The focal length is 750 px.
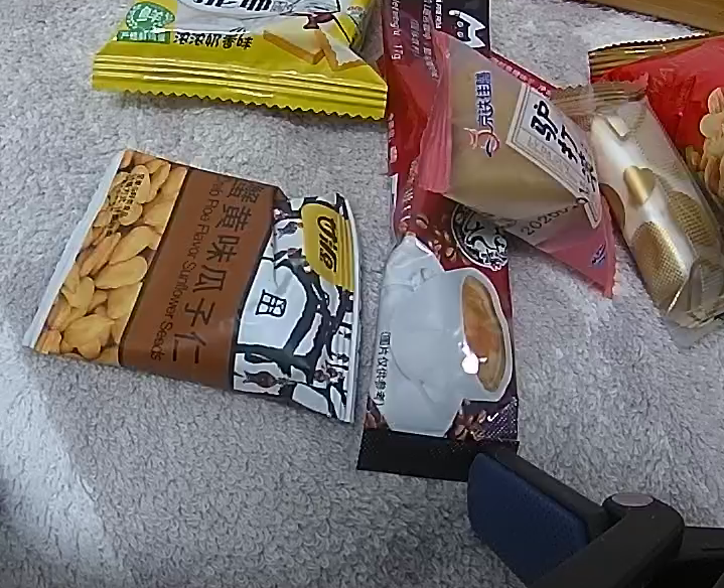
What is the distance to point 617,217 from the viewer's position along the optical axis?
189 mm

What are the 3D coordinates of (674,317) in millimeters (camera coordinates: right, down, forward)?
(80, 6, 179)

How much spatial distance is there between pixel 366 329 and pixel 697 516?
0.290ft

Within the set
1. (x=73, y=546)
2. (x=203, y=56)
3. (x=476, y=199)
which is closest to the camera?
(x=73, y=546)

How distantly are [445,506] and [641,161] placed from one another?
0.101 m

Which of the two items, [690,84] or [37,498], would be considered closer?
[37,498]

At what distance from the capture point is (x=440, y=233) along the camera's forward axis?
0.171m

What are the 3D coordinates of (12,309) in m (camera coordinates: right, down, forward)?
(-0.078, 0.004, 0.157)

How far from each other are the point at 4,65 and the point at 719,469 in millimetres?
224

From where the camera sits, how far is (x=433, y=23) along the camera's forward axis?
0.202 m

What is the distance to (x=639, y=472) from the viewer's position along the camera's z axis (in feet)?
0.530

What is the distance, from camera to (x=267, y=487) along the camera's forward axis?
0.144 m

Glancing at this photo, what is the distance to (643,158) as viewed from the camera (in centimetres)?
18.5

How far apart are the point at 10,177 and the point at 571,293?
145 millimetres

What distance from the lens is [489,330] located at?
167 millimetres

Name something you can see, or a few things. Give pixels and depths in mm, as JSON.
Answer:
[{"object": "coffee sachet", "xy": [446, 346], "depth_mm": 161}, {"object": "sunflower seed packet", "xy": [204, 286], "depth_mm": 153}, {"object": "yellow wafer pack", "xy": [250, 29], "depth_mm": 181}]

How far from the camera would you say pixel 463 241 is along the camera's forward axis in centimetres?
17.3
